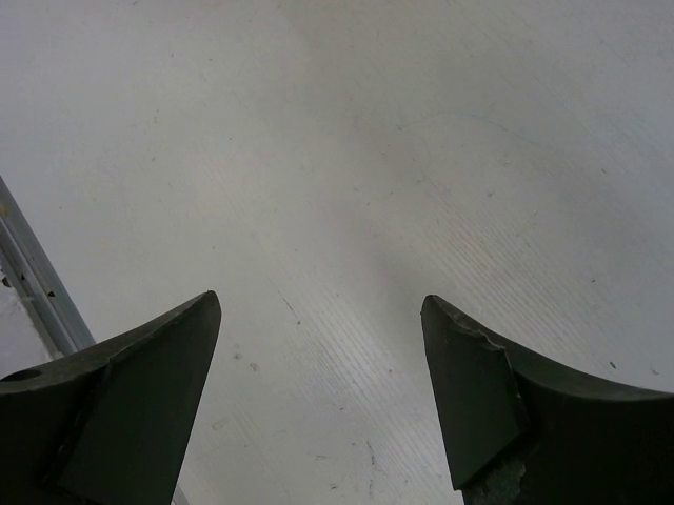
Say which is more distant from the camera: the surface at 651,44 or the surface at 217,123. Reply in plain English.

Of the surface at 651,44 and the surface at 217,123, the one farther from the camera is the surface at 217,123.

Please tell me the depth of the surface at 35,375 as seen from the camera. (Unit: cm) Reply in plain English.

The distance between the lens and the surface at 35,375 is 7.5 cm.

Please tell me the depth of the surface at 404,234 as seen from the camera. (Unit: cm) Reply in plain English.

The surface at 404,234 sits 28.3 cm from the camera.

